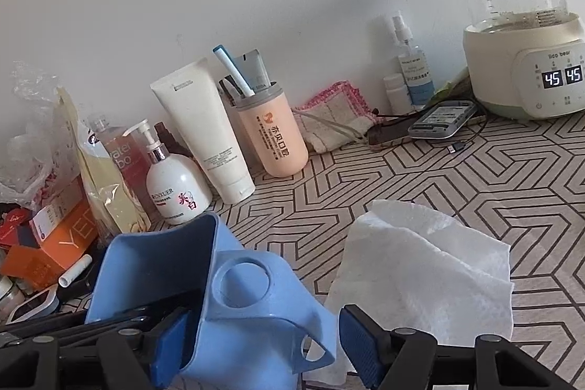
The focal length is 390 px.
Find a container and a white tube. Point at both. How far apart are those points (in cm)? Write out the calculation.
Container: at (269, 125), depth ≈ 45.6 cm
White tube: at (188, 95), depth ≈ 44.2 cm
Offset across the image ≈ 10.3 cm
Depth offset = 45.6 - 44.2 = 1.4 cm
Straight-line distance = √(offset across the image² + depth offset²) = √(10.3² + 1.4²) = 10.4 cm
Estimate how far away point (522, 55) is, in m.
0.298
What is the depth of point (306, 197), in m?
0.428
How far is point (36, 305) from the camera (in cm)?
46.6
